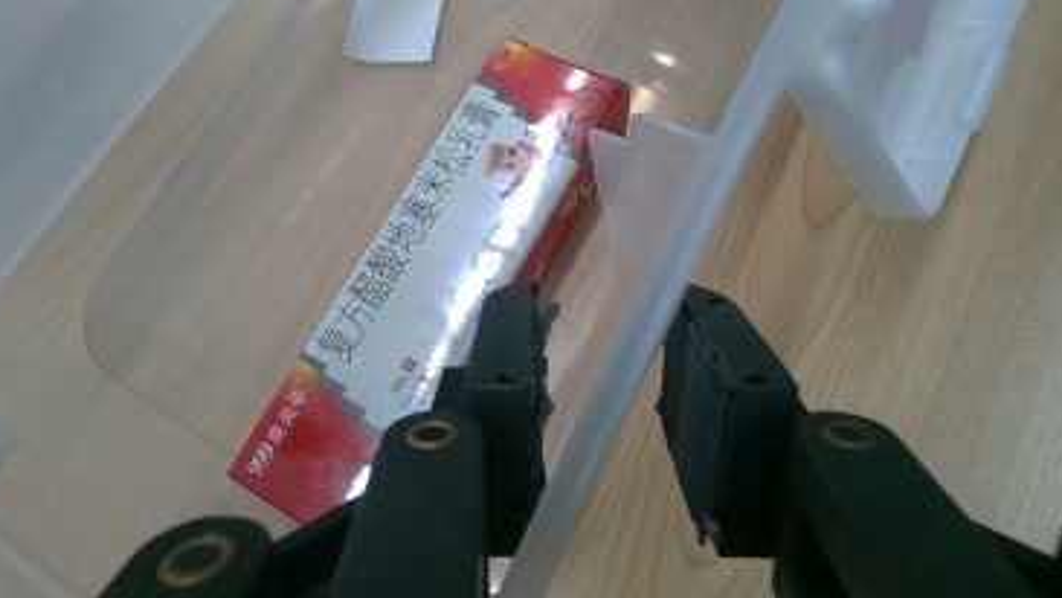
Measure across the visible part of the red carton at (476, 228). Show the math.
Physical size ≈ 13.6 cm
Edge pixels: (294, 519), (579, 66)
Apparent size = sqrt((579 - 294)^2 + (519 - 66)^2) = 535 px
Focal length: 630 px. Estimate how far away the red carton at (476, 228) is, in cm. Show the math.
Distance = focal length * physical size / apparent size = 630 * 13.6 / 535 = 16.0 cm
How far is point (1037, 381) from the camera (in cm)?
15.9
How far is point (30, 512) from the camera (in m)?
0.19
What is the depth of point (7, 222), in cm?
21.9
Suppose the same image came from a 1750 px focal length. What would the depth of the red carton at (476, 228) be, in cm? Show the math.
Distance = focal length * physical size / apparent size = 1750 * 13.6 / 535 = 44.5 cm
